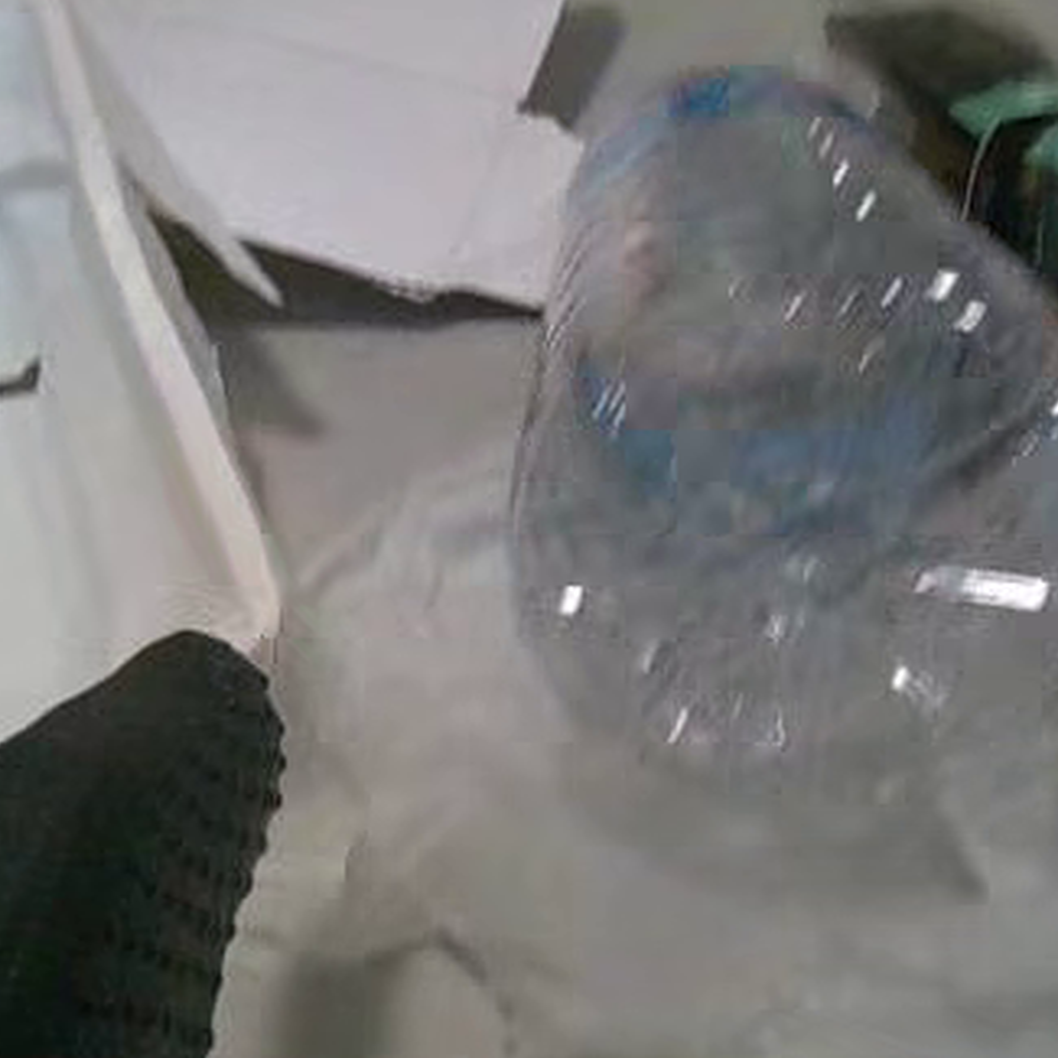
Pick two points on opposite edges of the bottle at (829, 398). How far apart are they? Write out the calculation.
True span ≈ 6.8 cm
Edge pixels: (789, 776), (859, 122)
Span in the image = √((859 - 789)² + (776 - 122)²) = 658 px
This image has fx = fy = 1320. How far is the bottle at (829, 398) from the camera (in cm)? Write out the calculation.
Depth = focal length × true span / span in the image = 1320 × 6.8 / 658 = 13.6 cm
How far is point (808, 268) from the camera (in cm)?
12.7
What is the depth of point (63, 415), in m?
0.18
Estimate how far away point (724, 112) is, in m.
0.14
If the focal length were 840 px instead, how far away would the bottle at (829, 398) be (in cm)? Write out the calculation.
Depth = focal length × true span / span in the image = 840 × 6.8 / 658 = 8.7 cm
